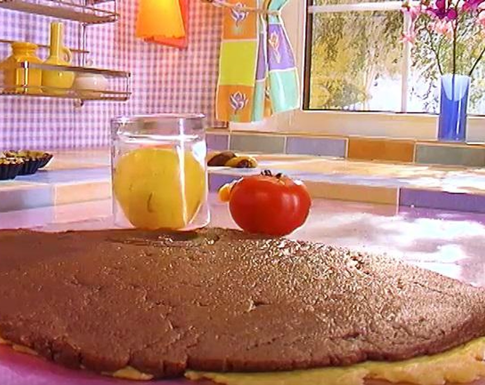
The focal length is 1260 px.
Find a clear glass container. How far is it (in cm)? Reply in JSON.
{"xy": [159, 172], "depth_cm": 116.1}
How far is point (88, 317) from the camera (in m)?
0.905
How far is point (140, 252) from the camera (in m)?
1.012
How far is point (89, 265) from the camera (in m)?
0.981
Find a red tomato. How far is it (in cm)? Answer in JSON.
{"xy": [269, 204], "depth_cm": 117.8}
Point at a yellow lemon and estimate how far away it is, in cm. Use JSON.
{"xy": [159, 187], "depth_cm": 116.3}
